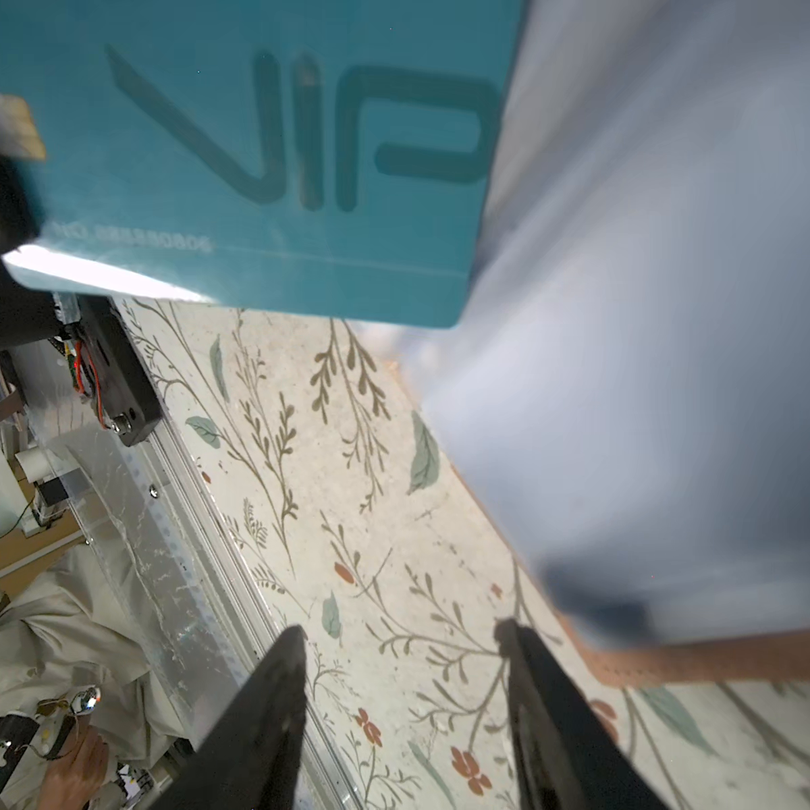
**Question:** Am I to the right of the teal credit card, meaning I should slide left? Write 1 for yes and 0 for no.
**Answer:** 1

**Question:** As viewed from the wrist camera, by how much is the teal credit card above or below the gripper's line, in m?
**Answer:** up: 0.088

